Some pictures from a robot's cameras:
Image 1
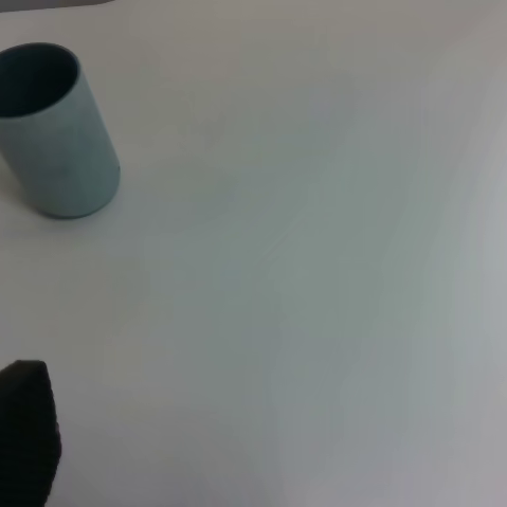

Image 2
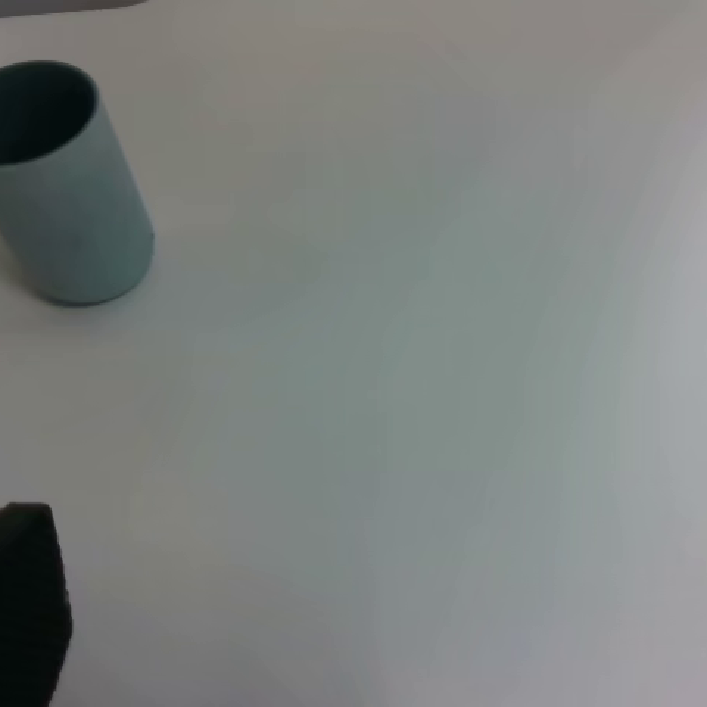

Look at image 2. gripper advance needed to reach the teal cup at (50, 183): 28 centimeters
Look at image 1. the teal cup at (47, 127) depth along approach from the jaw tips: 28 centimeters
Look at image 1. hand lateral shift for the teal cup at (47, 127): 15 centimeters to the left
